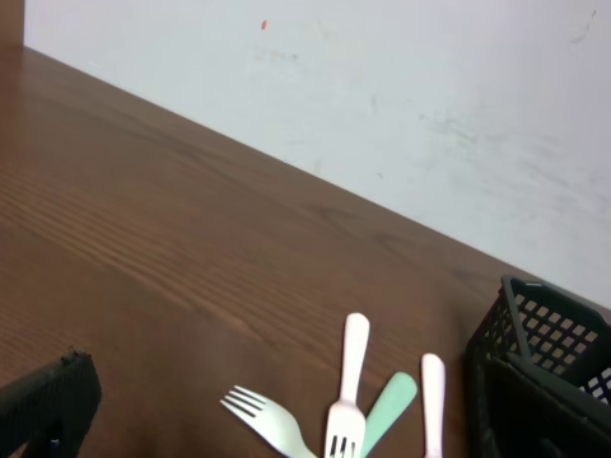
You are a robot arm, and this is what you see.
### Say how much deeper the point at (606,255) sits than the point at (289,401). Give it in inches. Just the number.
11

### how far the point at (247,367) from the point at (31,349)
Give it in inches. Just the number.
6

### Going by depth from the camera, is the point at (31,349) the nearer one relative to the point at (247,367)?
Yes.

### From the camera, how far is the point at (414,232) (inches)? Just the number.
24

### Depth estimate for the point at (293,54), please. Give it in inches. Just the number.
21

